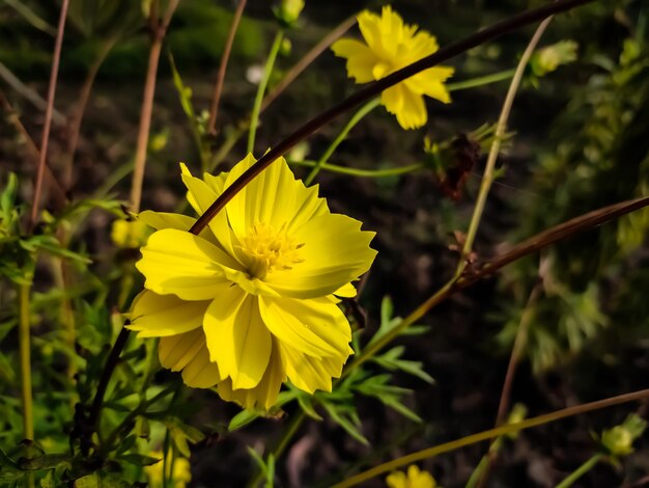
**Question:** What's the camera depth reading for the small yellow bud at <553, 57>, in inches? Round it. Leave out the unit.
**Answer:** 11

**Question:** Tell me the distance from the camera to the point at <298, 198>. Give it in inches. Round it. Leave out the unit.
**Answer:** 9

**Question:** whether the thin green stem at <497, 145> is farther from the viewer than the point at <280, 368>
**Answer:** Yep

